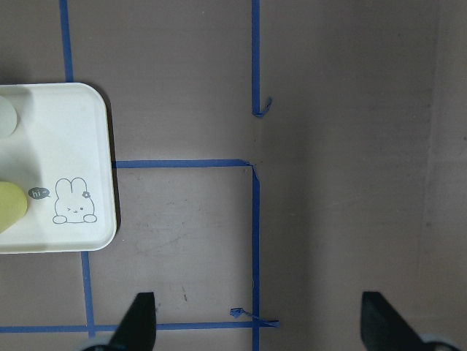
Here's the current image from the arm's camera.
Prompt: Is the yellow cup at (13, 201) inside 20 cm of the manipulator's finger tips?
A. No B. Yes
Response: A.

